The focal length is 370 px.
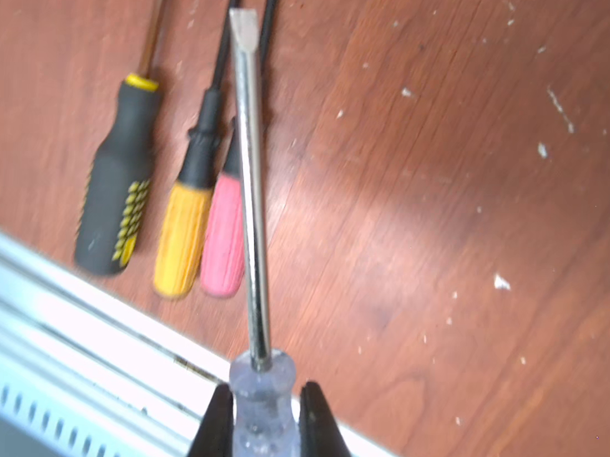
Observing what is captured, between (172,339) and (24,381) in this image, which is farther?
(24,381)

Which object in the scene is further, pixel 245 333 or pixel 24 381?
pixel 24 381

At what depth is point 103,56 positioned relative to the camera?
0.166 meters

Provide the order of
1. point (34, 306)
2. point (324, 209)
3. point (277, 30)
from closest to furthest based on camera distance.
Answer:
point (277, 30)
point (324, 209)
point (34, 306)

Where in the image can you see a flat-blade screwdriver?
(251, 167)

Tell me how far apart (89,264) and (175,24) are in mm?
113

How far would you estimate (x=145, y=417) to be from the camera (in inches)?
9.25

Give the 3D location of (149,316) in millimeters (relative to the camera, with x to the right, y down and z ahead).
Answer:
(-90, 47, 211)

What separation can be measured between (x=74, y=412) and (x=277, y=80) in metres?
0.238

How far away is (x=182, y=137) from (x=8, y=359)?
19.4 centimetres

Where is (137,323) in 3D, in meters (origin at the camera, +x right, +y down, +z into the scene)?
(-0.098, 0.051, 0.215)

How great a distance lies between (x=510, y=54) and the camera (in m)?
0.145

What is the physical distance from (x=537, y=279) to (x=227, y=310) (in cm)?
14.6

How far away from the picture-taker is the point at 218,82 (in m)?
0.160

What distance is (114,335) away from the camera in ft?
0.722

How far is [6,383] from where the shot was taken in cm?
24.5

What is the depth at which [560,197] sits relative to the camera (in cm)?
16.0

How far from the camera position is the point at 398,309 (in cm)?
18.6
